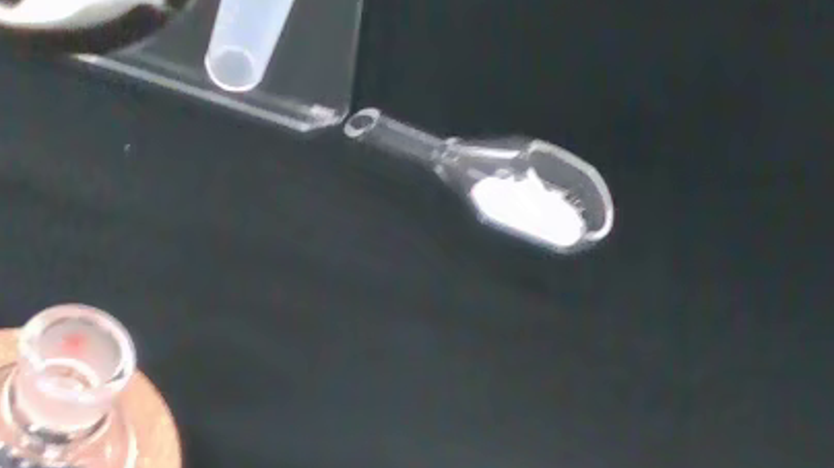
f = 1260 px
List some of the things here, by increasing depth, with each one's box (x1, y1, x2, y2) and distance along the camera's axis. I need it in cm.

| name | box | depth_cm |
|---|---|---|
| white powder | [471, 171, 586, 249] | 48.5 |
| clear glass flask | [345, 109, 613, 254] | 48.7 |

